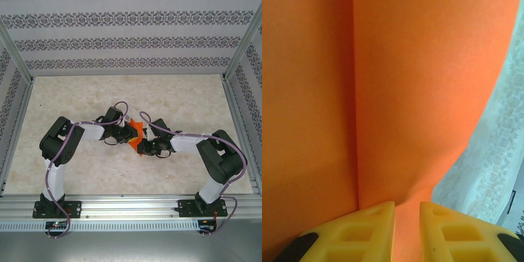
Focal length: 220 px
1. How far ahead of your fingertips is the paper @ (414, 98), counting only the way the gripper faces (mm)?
approximately 14mm
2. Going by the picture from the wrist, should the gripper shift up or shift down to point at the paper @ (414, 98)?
up
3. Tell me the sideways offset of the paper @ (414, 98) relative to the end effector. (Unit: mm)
right: 3mm
